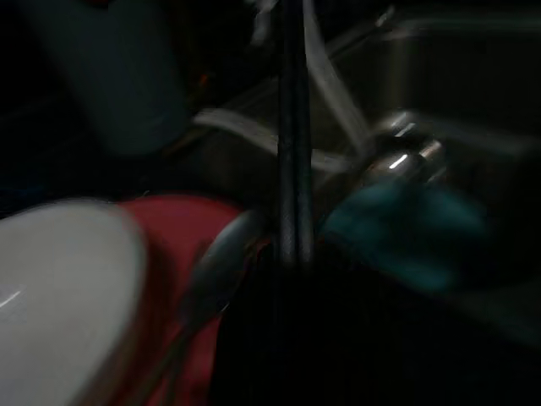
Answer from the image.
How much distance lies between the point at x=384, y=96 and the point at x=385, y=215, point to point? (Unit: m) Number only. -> 0.263
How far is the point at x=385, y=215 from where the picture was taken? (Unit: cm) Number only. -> 43.0
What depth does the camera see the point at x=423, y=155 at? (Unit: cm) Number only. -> 49.6
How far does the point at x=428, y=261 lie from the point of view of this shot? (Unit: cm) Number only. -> 37.7
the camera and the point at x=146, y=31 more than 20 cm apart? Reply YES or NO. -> YES.
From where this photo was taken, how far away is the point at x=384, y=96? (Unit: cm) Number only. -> 59.3
